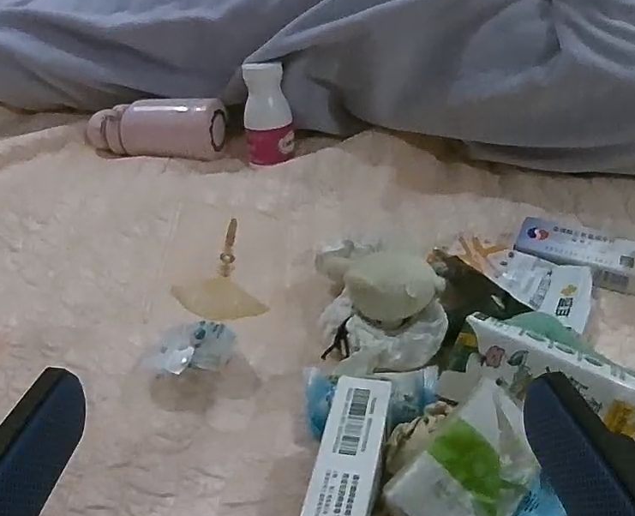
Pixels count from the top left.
Range to the pale pink quilted bedspread at (56,273) (cm)?
Approximately 40.0 cm.
Next: the point at (619,185) or the crumpled green-and-white wrapper at (463,471), which is closer to the camera?
The crumpled green-and-white wrapper at (463,471).
From where the camera sits, does the pink flask at (163,128) lie nearer than the small crinkled wrapper at (188,346)?
No.
i need the depth for the upright white bottle at (267,115)
In cm, please.
Approximately 50.9 cm.
From the camera's point of view, which is nearer: the rumpled grey-blue duvet at (398,33) or the long white box at (343,488)?
The long white box.
